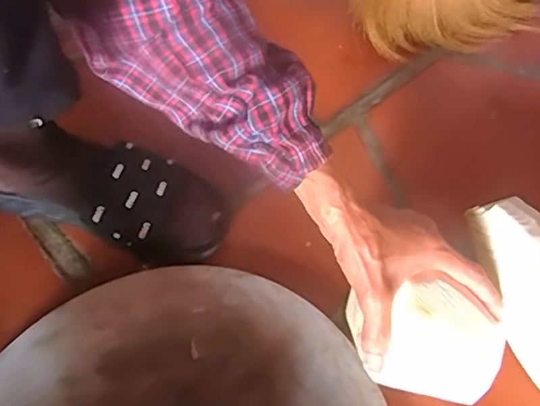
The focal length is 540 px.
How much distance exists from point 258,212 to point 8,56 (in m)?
0.298

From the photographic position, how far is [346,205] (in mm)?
366

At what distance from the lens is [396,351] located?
15.31 inches

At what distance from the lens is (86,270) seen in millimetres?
492

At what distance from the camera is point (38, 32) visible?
0.273 meters

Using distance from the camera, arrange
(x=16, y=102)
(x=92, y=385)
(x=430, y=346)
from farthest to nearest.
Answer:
(x=92, y=385), (x=430, y=346), (x=16, y=102)

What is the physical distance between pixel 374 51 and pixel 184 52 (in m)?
0.353

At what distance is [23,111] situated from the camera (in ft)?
0.933

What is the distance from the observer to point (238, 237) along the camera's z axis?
0.505m

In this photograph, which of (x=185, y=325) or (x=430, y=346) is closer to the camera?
(x=430, y=346)

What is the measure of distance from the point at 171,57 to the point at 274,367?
9.64 inches

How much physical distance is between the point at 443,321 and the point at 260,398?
14.7cm

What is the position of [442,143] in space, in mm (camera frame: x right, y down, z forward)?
(195, -69, 592)

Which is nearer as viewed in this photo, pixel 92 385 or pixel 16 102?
pixel 16 102

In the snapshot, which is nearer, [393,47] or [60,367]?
[60,367]

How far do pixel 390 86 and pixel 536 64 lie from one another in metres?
0.199

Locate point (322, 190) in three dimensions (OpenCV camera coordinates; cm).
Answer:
(3.6, -1.1, 36.6)

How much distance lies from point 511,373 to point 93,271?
34.9 centimetres

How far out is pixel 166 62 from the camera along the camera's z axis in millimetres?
342

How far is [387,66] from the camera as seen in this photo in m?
0.626

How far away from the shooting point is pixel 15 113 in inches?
11.16

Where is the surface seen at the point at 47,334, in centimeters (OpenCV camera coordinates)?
(-16.5, 9.4, 45.0)

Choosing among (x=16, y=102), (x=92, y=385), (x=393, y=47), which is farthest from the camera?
(x=393, y=47)
